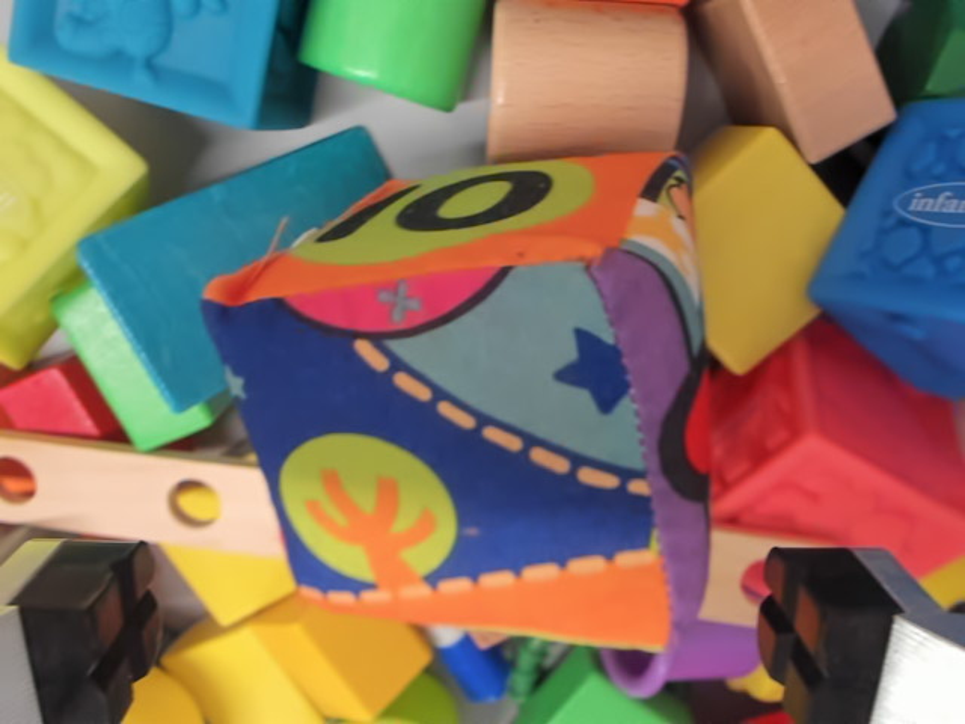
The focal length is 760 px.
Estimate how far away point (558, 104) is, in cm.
18.1
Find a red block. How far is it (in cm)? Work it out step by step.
Pixel: (55, 400)
Endpoints: (60, 435), (68, 358)
Apparent size = √((68 - 60)² + (435 - 358)²) = 77 px
Real size ≈ 2.1 cm
Distance from the camera = focal length × real size / apparent size = 760 × 2.1 / 77 = 20.7 cm
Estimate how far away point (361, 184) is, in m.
0.214
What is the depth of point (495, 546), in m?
0.135
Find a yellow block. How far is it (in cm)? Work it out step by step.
Pixel: (769, 217)
Endpoints: (762, 128), (778, 346)
Apparent size = √((778 - 762)² + (346 - 128)²) = 219 px
Real size ≈ 5.4 cm
Distance from the camera = focal length × real size / apparent size = 760 × 5.4 / 219 = 18.7 cm
